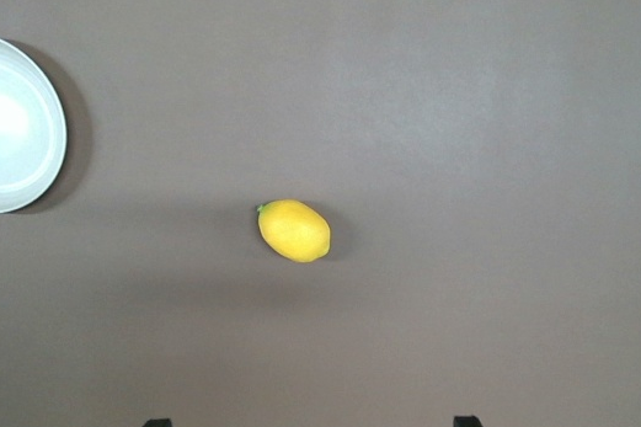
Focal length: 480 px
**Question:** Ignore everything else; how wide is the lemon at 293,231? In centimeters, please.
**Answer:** About 8.1 centimeters across.

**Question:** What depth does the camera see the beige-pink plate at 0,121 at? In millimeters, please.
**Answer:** Depth: 549 millimeters.

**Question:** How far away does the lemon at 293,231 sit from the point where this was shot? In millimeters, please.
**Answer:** It's 524 millimeters away.

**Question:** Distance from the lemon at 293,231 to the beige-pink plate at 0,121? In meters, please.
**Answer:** About 0.369 meters, straight-line.

